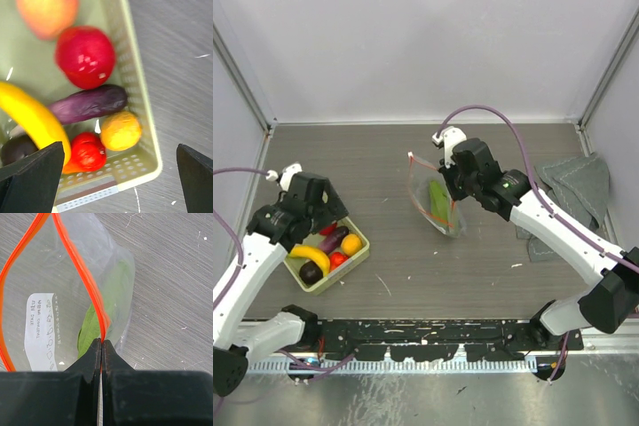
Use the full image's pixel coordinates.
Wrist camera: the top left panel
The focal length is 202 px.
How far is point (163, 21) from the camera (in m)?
0.317
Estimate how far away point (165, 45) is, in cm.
32.4
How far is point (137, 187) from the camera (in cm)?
35.6
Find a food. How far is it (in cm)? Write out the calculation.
Location: (86, 55)
Endpoints: (62, 32), (108, 78)
Apparent size = √((108 - 62)² + (78 - 32)²) = 65 px
Actual size ≈ 7.5 cm
Distance = focal length · actual size / apparent size = 202 · 7.5 / 65 = 23.3 cm
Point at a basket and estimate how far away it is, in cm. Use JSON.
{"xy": [135, 87], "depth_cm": 25.9}
